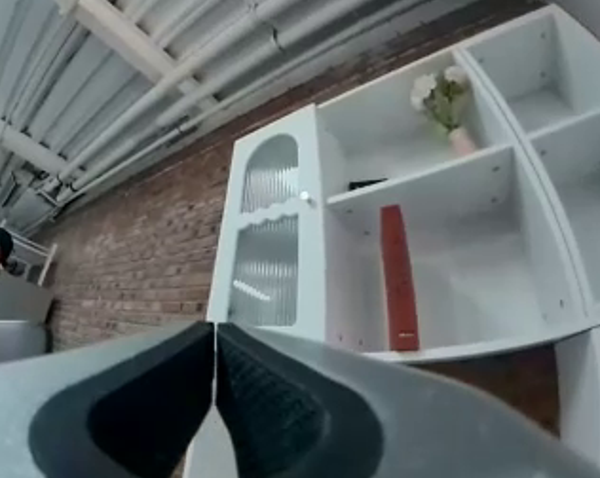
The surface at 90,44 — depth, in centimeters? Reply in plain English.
The camera sees the surface at 90,44 at a depth of 135.2 centimeters.
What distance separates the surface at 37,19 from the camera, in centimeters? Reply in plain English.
In camera coordinates, the surface at 37,19 has a depth of 105.6 centimeters.
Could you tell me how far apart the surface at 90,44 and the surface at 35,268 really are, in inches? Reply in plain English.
Taking depth into account, the surface at 90,44 and the surface at 35,268 are 113.2 inches apart.
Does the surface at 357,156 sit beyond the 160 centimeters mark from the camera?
No
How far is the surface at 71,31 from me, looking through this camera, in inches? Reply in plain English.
In this image, the depth of the surface at 71,31 is roughly 47.8 inches.
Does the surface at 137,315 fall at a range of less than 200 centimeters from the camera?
Yes
